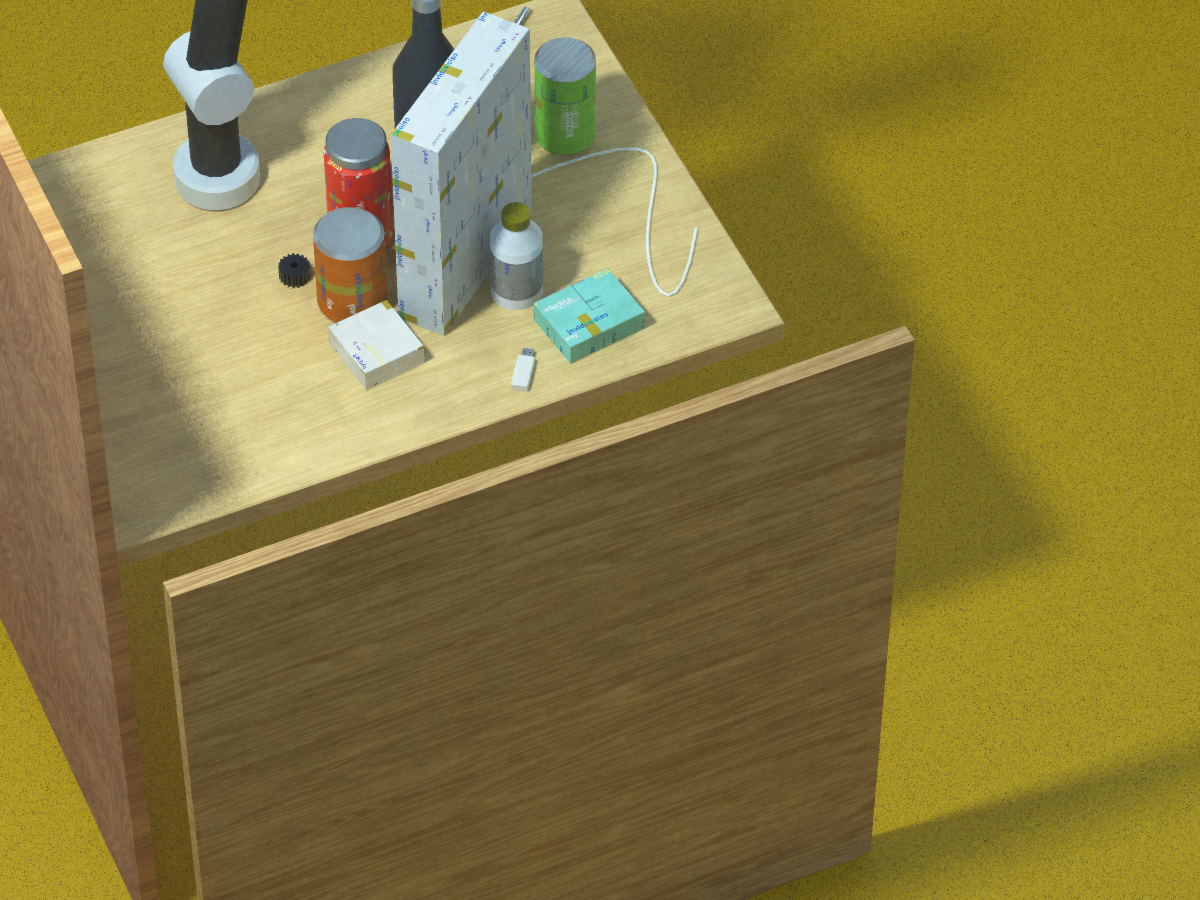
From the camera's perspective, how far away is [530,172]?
16.321 feet

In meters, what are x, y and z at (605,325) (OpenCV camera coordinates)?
(0.006, -0.130, 4.889)

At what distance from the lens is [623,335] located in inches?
193.30

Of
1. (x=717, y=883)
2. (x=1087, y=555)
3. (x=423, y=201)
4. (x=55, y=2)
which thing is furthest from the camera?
(x=55, y=2)

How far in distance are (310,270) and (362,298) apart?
0.096 meters

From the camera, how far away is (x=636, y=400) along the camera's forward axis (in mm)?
5709

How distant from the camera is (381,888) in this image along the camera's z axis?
491.3cm

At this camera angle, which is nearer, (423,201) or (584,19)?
(423,201)

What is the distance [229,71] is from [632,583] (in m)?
0.699

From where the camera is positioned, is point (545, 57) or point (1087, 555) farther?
point (1087, 555)

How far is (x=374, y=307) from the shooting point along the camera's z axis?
4903 mm

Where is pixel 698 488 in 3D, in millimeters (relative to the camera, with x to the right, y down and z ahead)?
(97, 38, 4633)

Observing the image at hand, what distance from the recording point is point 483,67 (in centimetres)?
477.4

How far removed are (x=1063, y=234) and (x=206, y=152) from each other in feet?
4.425

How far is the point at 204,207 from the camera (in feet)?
16.473

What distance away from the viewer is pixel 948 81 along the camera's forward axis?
605.5 centimetres

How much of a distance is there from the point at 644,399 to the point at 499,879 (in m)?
0.896
